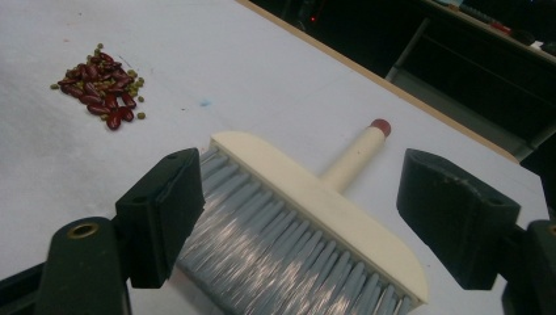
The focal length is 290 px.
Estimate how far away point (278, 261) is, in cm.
15.6
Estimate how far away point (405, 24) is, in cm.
149.7
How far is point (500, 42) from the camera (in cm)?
93.3
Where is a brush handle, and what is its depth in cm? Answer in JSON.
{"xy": [340, 173], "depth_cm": 22.8}
